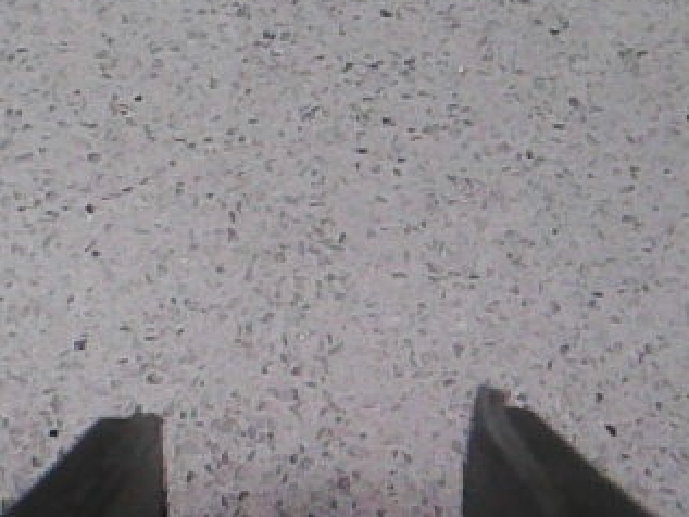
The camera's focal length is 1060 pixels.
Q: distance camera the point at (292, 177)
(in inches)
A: 9.8 inches.
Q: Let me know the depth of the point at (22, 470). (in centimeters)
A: 20.9 centimeters.
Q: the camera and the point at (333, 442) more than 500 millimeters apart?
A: Nope.
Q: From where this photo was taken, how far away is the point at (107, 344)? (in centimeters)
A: 22.3 centimeters.
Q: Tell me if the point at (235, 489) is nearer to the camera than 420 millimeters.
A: Yep.
